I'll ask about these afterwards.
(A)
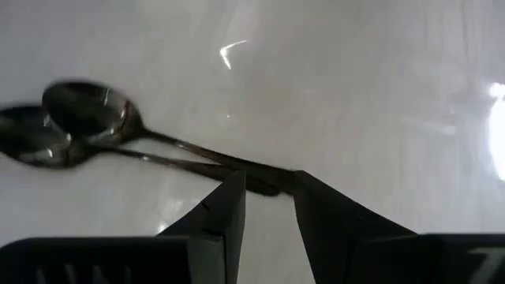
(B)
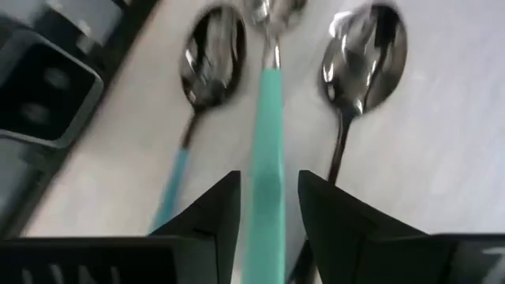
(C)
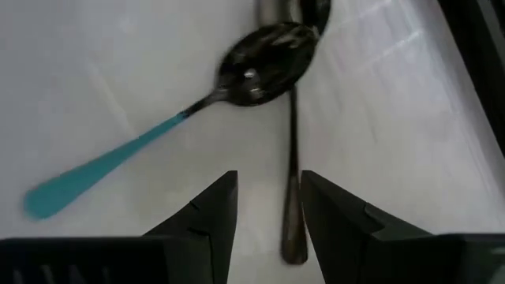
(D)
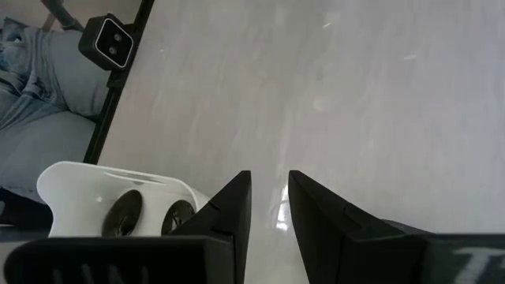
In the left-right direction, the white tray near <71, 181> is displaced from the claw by 15.8 centimeters to the left.
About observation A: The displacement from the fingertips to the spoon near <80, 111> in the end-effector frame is 11.2 centimeters to the left, 2.0 centimeters up and 5.0 centimeters forward.
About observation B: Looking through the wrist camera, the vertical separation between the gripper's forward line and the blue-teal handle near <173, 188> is 0.8 centimeters down.
